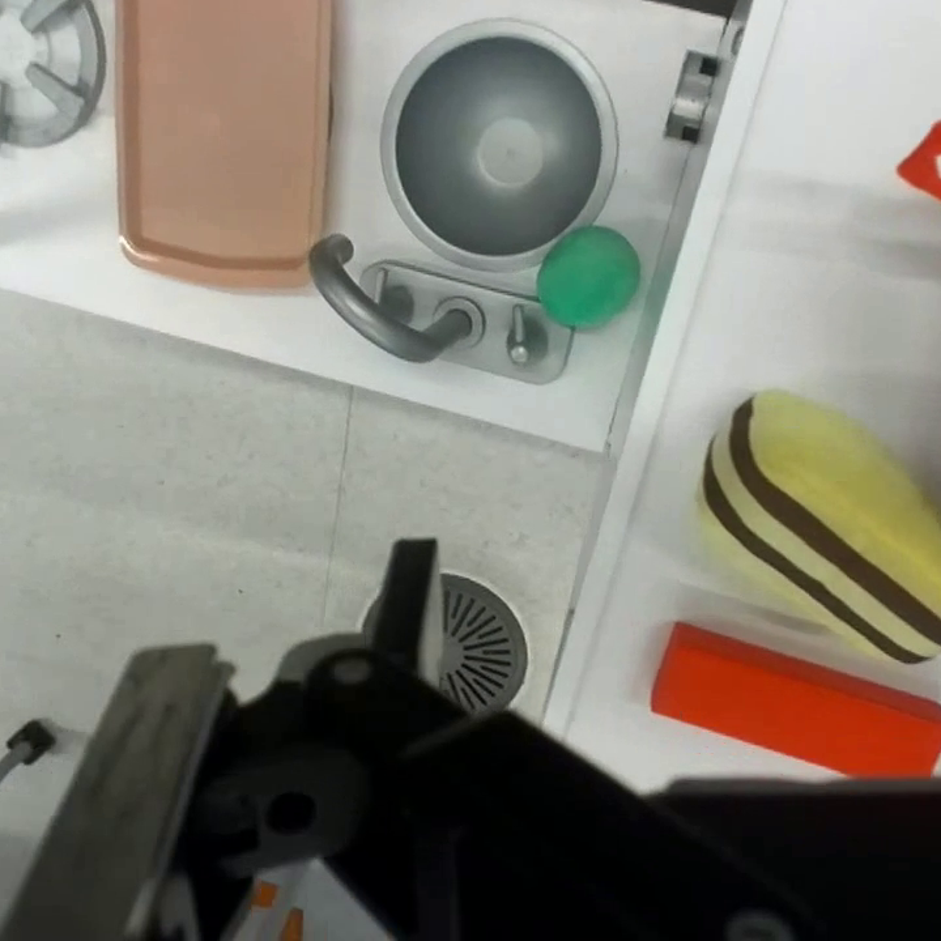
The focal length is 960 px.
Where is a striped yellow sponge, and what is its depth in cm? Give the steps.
Location: (826, 527)
Edges: (790, 607), (891, 455)
Apparent size = √((891 − 790)² + (607 − 455)²) = 182 px
Actual size ≈ 5.2 cm
Distance from the camera = focal length × actual size ÷ apparent size = 960 × 5.2 ÷ 182 = 27.4 cm
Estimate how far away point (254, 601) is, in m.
1.346
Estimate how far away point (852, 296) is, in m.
0.287
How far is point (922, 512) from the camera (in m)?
0.260
